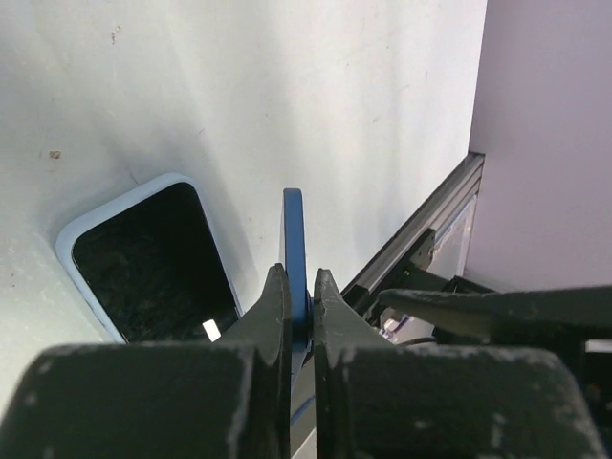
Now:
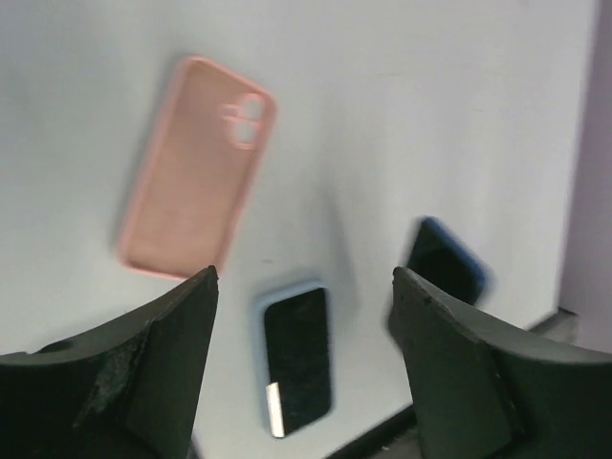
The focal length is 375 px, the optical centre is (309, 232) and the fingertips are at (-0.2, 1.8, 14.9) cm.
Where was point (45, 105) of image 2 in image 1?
out of view
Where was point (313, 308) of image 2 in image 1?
[175, 209]
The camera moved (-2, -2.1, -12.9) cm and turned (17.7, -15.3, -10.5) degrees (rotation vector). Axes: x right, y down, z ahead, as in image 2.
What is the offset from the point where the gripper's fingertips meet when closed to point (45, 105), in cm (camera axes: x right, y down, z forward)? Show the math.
In image 1: out of view, so can't triangulate
Depth ≈ 21.2 cm
Right of the camera ≈ -15.1 cm
Down from the camera ≈ -7.3 cm
From the fingertips = (right, down, depth) − fingertips = (-15.1, -7.3, 21.2) − (-0.2, 1.8, 14.9) = (-14.9, -9.1, 6.3) cm
Between the fingers? no
